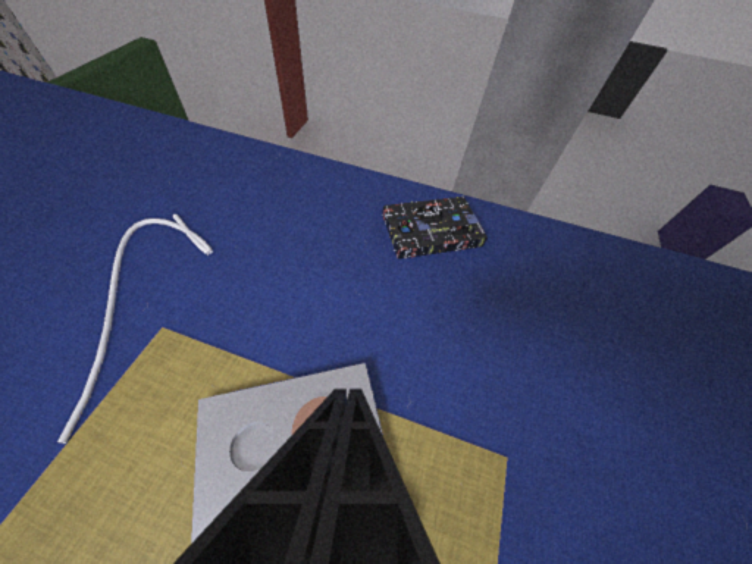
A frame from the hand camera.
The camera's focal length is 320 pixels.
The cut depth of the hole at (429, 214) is 0.7 cm.
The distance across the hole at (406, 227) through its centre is 2.0 cm.
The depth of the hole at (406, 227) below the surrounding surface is 0.9 cm.
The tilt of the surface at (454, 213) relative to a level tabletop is 0 degrees.
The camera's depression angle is 55 degrees.
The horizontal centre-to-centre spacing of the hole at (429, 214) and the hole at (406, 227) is 3.6 cm.
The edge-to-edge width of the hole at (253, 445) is 3.1 cm.
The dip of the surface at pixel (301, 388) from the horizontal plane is 0 degrees.
